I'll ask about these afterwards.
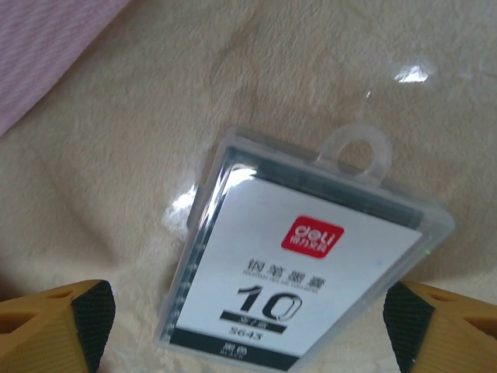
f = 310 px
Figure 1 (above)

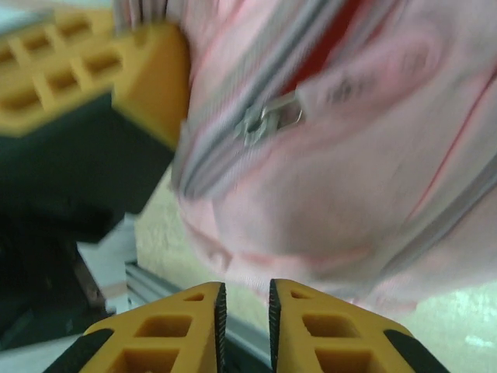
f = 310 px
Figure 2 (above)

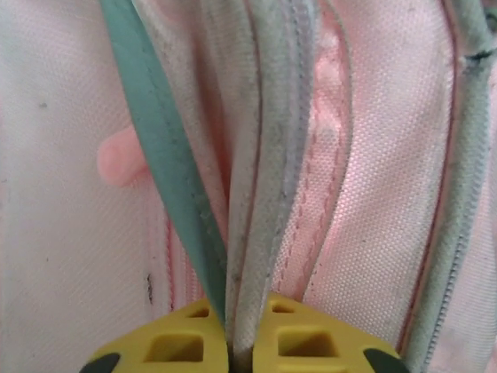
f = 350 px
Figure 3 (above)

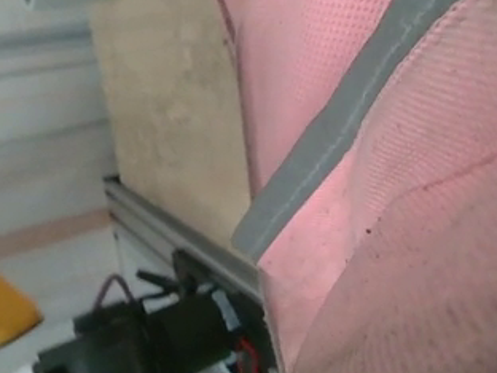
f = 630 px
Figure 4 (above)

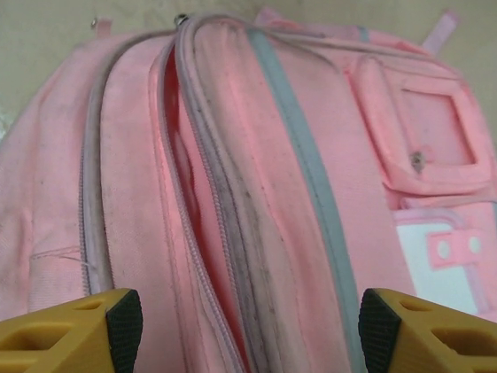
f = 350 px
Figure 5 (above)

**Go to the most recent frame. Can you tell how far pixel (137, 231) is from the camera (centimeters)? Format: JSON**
{"estimate_cm": 14.0}

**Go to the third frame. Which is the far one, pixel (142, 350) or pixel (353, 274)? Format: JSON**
{"estimate": "pixel (353, 274)"}

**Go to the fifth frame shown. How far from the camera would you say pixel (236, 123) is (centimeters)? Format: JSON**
{"estimate_cm": 16.4}

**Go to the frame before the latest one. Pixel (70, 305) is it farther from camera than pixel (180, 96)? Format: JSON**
{"estimate": true}

